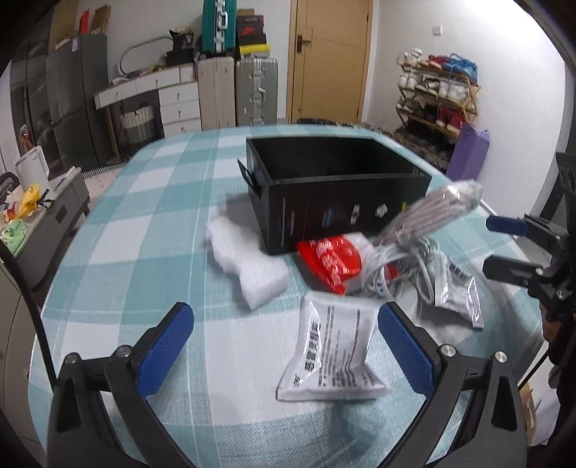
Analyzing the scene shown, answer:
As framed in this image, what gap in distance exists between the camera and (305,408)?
106 millimetres

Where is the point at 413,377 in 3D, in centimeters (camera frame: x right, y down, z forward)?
(4.9, 5.4, 6.4)

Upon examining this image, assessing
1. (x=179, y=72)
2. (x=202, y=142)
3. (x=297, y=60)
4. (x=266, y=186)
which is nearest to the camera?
(x=266, y=186)

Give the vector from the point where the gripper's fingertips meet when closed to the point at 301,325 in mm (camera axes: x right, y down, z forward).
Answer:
(11, 27, 18)

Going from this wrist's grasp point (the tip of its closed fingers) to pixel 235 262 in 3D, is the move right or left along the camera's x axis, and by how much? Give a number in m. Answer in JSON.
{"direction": "left", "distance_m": 0.038}

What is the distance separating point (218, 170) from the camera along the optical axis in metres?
0.33

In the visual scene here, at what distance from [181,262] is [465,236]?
1.172 ft

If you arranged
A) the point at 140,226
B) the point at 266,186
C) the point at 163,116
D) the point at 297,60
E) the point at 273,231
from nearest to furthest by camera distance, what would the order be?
the point at 266,186 → the point at 273,231 → the point at 140,226 → the point at 163,116 → the point at 297,60

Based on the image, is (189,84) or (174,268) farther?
(189,84)

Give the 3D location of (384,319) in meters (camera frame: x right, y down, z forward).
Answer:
(0.050, 0.041, 0.100)

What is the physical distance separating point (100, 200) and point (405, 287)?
1.430ft

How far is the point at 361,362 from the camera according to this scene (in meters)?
0.12

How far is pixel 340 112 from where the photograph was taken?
7.313 feet

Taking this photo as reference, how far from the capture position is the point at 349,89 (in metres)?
2.04

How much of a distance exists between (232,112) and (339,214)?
1811 millimetres

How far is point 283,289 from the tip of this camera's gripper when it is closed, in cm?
3.6

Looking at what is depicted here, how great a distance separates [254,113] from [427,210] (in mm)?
1836

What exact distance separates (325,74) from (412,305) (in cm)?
252.4

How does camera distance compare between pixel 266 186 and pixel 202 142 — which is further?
pixel 202 142

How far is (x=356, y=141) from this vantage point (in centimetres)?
26.7

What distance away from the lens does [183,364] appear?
12.0 cm

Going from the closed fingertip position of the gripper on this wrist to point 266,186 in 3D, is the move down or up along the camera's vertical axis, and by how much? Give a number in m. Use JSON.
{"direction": "up", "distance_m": 0.073}

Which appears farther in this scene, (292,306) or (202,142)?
(202,142)

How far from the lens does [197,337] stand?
0.14 m

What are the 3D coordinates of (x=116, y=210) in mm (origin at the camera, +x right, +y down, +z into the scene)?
(-241, -41, 244)

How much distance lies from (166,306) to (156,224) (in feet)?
0.38

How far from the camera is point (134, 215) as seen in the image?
9.30 inches
